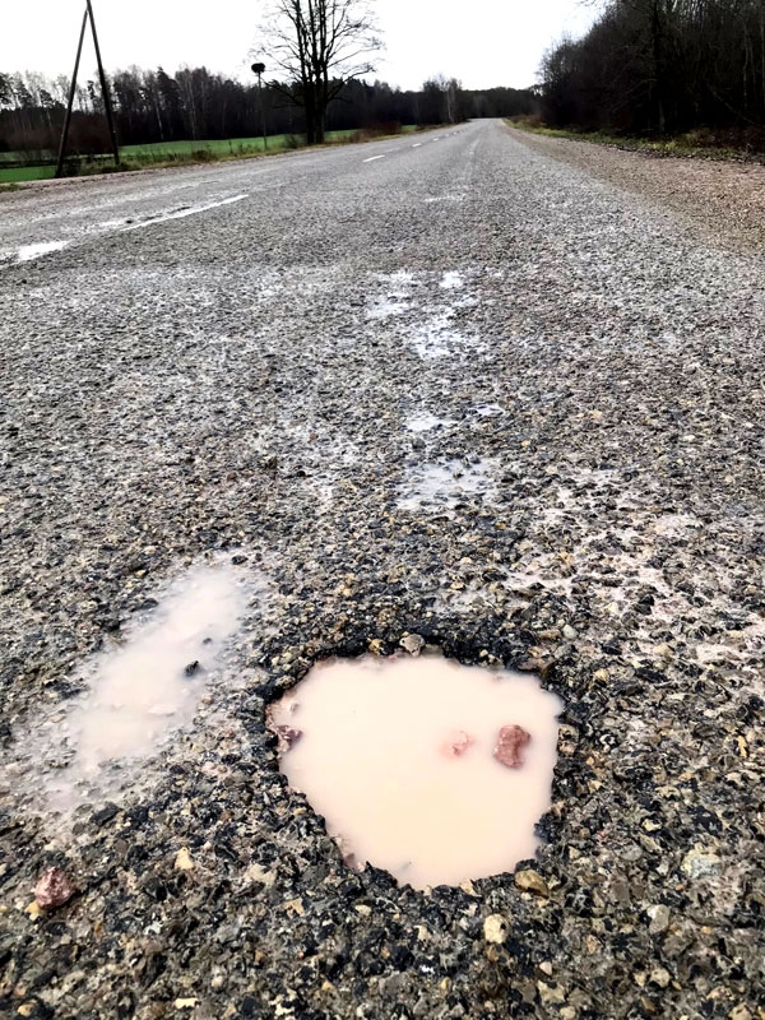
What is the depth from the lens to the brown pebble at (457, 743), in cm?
112.4
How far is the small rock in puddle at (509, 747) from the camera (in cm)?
111.0
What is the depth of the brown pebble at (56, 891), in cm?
90.1
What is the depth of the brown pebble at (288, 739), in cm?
114.9
